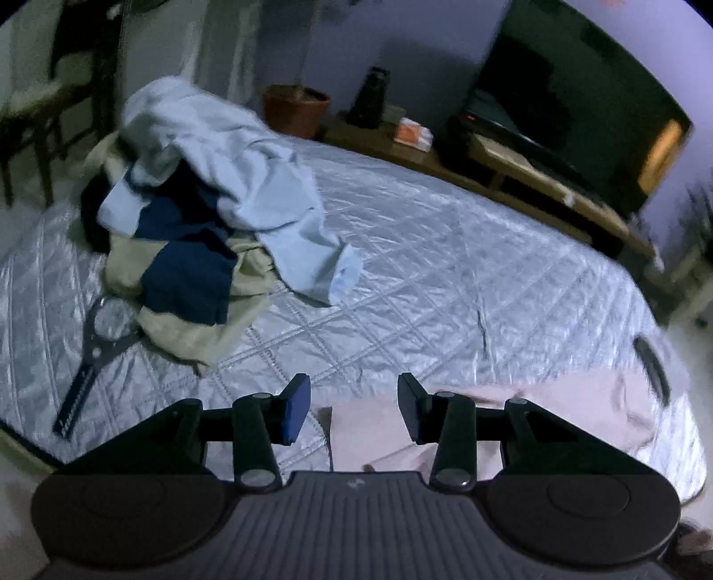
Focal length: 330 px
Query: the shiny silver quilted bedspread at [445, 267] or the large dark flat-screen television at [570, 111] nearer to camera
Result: shiny silver quilted bedspread
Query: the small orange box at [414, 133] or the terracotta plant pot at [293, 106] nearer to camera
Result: terracotta plant pot
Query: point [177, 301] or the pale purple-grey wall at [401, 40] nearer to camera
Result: point [177, 301]
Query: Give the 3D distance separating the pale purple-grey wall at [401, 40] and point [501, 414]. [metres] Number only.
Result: 1.488
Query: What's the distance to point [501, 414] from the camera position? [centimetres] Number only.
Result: 9.0
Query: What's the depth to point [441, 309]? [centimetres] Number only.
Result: 39.3
